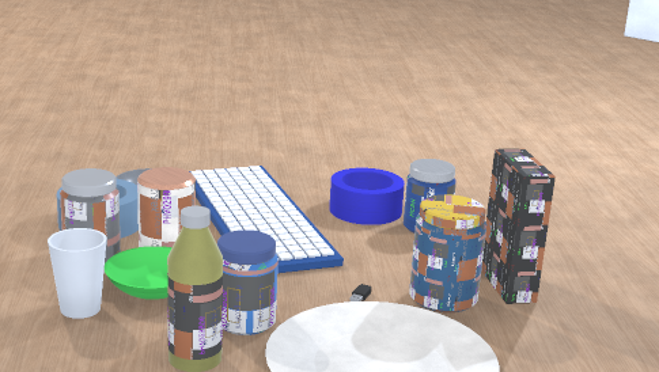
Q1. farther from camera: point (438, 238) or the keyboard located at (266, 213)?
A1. The keyboard located at (266, 213).

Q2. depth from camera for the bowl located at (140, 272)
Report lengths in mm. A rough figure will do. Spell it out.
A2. One thousand two hundred fifty-seven millimetres.

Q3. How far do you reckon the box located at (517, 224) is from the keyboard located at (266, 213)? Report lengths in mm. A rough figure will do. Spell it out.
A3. Three hundred eighty-one millimetres.

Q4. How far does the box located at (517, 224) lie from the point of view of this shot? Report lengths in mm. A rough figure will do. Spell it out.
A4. One thousand two hundred eight millimetres.

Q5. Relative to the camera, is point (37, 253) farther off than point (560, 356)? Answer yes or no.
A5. Yes.

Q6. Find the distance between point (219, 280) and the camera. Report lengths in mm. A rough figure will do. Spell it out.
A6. One thousand forty millimetres.

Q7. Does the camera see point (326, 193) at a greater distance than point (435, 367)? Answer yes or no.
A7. Yes.

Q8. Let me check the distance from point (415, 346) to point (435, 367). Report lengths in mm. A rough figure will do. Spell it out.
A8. Forty-six millimetres.

